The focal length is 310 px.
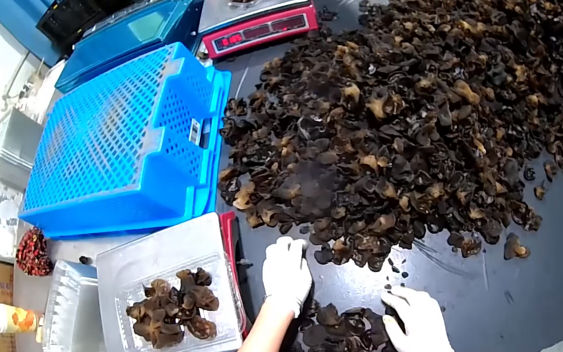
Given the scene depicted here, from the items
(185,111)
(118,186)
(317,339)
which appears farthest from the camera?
(185,111)

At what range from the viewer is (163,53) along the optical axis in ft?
2.051

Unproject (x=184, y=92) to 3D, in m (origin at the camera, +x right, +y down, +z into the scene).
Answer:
(-0.205, -0.180, 0.610)

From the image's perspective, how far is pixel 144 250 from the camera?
492 mm

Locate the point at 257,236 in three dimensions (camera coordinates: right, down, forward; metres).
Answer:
(-0.045, 0.111, 0.557)

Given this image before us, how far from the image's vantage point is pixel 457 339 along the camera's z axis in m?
0.386

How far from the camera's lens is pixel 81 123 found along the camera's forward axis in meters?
0.625

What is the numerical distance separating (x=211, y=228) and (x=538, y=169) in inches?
24.49

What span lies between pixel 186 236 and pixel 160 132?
0.192m

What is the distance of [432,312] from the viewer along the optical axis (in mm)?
370

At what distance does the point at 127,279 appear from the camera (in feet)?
1.564

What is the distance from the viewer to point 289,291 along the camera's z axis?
1.412 feet

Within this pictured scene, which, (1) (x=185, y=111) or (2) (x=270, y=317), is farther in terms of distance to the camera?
(1) (x=185, y=111)

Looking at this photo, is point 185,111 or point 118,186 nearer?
point 118,186

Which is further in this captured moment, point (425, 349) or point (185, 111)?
point (185, 111)

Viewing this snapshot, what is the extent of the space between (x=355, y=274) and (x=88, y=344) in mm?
568

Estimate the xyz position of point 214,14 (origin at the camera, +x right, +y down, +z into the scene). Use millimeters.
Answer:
(-192, -447, 748)

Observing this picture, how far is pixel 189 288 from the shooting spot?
41.4cm

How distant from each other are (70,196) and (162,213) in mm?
217

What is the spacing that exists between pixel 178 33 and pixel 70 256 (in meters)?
0.664

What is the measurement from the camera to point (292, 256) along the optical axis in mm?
476

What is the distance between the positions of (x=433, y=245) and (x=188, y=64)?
1.942 feet

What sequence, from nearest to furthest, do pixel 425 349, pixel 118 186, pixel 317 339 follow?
1. pixel 425 349
2. pixel 317 339
3. pixel 118 186
